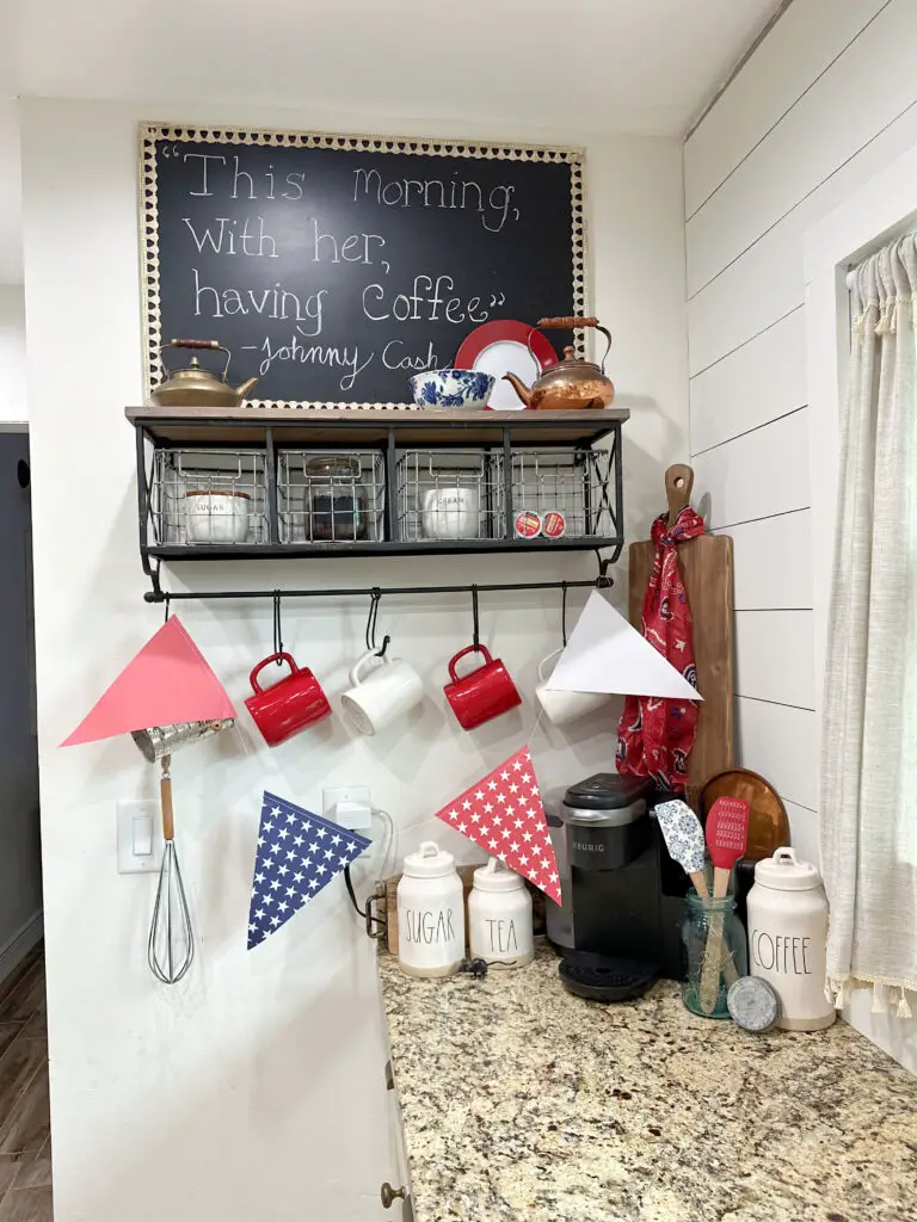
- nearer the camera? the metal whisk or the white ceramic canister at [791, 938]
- the white ceramic canister
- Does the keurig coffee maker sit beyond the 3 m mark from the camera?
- no
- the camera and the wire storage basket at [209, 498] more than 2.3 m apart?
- no
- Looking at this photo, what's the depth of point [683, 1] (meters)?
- 1.68 m
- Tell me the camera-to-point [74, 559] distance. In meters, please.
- 1.88 m
